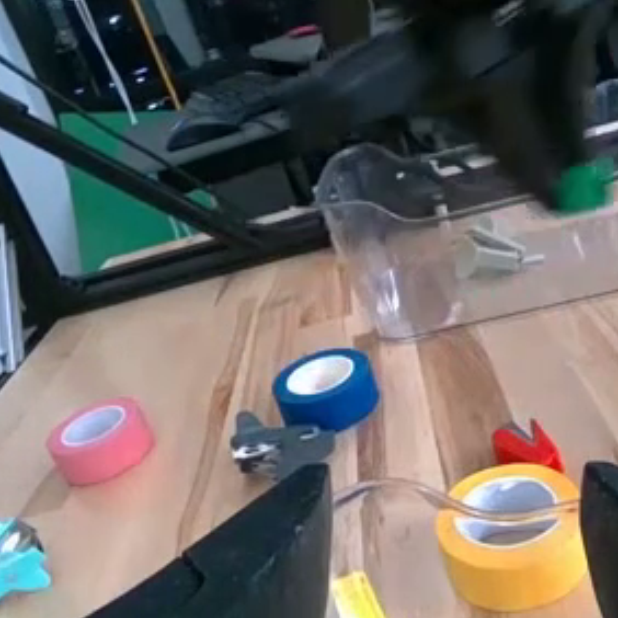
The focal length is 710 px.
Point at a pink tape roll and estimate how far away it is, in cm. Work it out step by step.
Pixel: (101, 441)
Endpoints: (57, 464), (145, 420)
Span in pixels = √((145 − 57)² + (464 − 420)²) = 98 px
Physical span ≈ 5.7 cm
Depth = focal length × physical span / span in pixels = 710 × 5.7 / 98 = 41.3 cm
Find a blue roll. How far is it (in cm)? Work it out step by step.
Pixel: (325, 386)
Endpoints: (281, 409), (371, 375)
Span in pixels = √((371 − 281)² + (409 − 375)²) = 96 px
Physical span ≈ 5.6 cm
Depth = focal length × physical span / span in pixels = 710 × 5.6 / 96 = 41.4 cm
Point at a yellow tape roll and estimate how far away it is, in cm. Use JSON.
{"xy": [513, 564], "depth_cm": 26.6}
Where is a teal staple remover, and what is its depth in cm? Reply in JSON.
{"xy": [3, 568], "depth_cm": 35.6}
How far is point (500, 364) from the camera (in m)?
0.438
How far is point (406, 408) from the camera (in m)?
0.422
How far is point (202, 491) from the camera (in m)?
0.401
